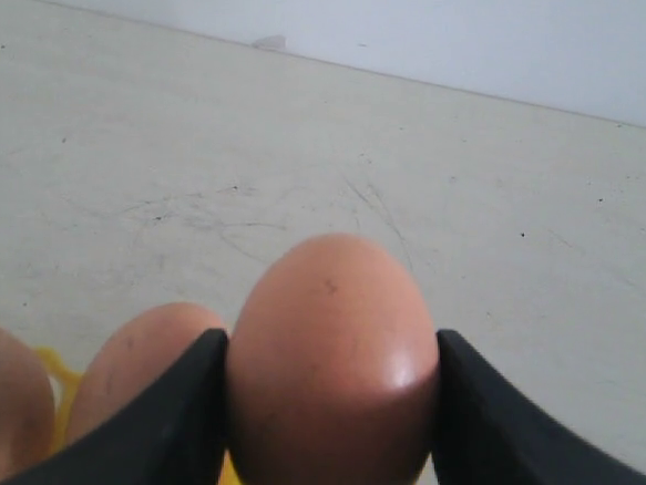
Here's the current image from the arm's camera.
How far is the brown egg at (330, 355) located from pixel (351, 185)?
Best guess: 19.2 cm.
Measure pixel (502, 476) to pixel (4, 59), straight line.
My estimate is 33.5 cm.
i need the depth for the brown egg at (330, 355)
The depth is 9.0 cm.
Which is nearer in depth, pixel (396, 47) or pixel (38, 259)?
Looks like pixel (38, 259).
